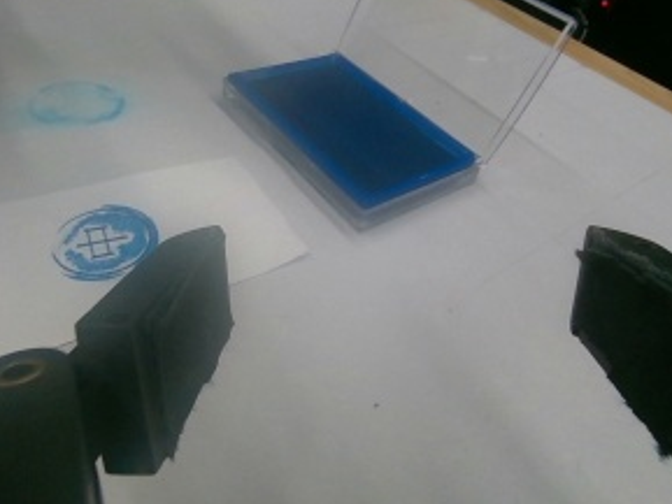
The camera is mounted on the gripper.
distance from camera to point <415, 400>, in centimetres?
Maybe 18.7 centimetres.
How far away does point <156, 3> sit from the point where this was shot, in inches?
Somewhere near 15.3 inches.
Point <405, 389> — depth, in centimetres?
19.0 centimetres.
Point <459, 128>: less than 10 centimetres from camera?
No.
